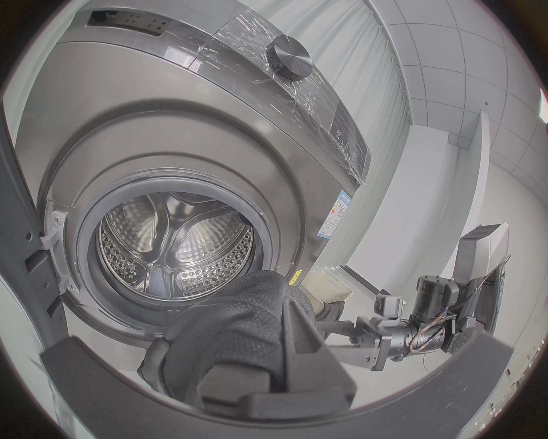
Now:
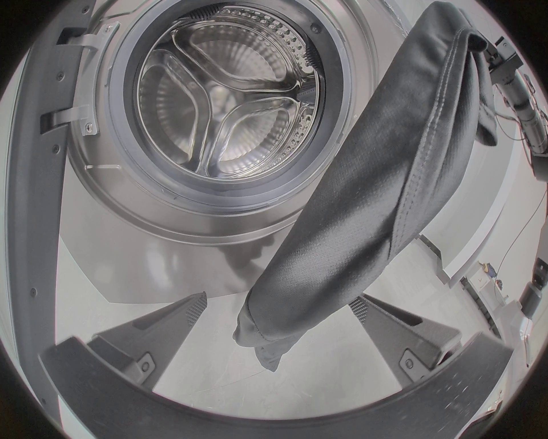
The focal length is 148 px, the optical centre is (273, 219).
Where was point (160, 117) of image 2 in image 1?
[126, 214]
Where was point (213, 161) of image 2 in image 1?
[171, 252]
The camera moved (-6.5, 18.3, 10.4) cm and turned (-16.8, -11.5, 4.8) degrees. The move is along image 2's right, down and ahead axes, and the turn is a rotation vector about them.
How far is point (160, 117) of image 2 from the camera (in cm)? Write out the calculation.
Same point in image 1: (126, 214)
Lens distortion: too large to triangulate
Estimated depth ≈ 28.1 cm
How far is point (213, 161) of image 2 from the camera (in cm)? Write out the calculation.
Same point in image 1: (171, 252)
Lens distortion: too large to triangulate
Estimated depth ≈ 43.6 cm
